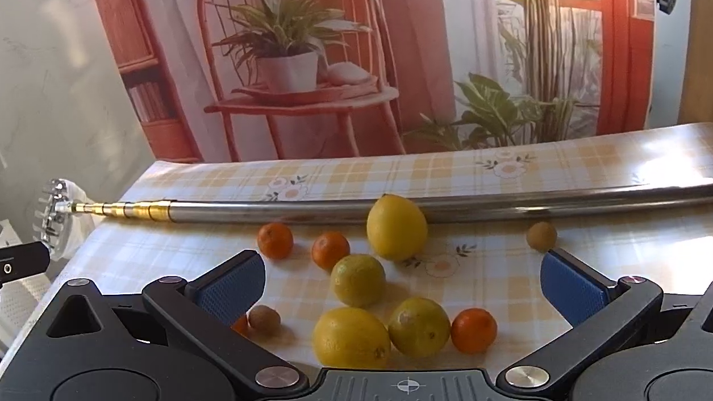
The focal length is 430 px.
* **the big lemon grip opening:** 5.8 cm
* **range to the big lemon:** 37.1 cm
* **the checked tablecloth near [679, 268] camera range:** 31.6 cm
